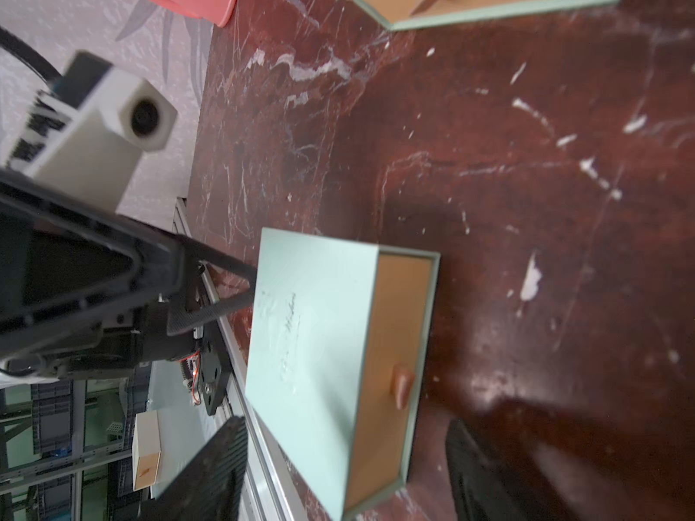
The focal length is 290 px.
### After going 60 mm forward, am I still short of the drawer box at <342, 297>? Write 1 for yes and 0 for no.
0

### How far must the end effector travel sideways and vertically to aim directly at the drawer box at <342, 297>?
Left: 1 mm / up: 30 mm

